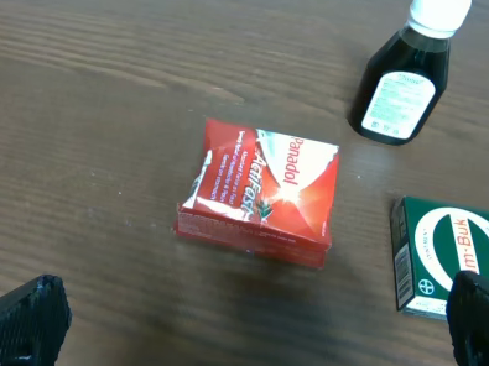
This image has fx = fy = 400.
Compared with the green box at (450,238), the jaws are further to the left in the image.
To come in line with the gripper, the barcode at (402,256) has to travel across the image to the left.
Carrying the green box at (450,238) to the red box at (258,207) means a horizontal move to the left in the frame.
